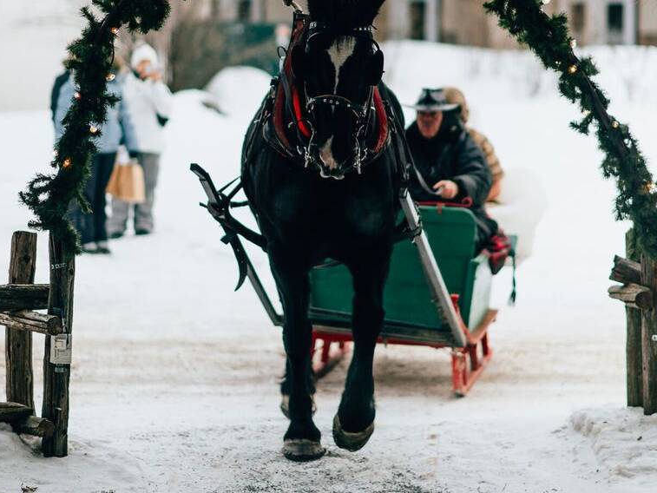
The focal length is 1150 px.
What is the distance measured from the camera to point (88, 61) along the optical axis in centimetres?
478

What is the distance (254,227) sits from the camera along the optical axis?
42.7ft

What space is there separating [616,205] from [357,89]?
1.50m

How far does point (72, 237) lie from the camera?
479cm

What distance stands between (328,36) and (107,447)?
6.73 ft

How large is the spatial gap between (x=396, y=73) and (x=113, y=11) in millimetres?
17585

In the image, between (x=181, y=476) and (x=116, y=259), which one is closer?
(x=181, y=476)

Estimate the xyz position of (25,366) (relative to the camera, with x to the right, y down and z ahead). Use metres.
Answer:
(-1.32, 0.52, 5.01)

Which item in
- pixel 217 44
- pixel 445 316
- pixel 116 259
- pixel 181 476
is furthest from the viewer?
pixel 217 44

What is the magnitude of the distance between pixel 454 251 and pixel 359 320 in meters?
1.62

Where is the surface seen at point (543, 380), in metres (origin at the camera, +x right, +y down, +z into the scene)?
(1.32, 0.82, 7.04)

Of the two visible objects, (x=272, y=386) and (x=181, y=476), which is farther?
(x=272, y=386)

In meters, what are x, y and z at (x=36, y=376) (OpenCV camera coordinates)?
(-1.80, 0.80, 7.13)

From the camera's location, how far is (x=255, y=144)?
5.06 m

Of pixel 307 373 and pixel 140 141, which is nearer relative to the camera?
pixel 307 373

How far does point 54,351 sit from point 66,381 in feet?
0.47

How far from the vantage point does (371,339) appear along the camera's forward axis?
5049 mm

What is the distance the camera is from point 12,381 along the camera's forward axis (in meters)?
5.01

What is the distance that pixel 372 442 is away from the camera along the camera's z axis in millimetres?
5358

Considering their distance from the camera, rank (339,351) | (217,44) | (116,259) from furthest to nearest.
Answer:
(217,44)
(116,259)
(339,351)

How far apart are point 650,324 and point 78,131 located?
2.63 metres

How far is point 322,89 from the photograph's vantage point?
427 cm

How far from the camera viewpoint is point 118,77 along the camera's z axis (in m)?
11.5
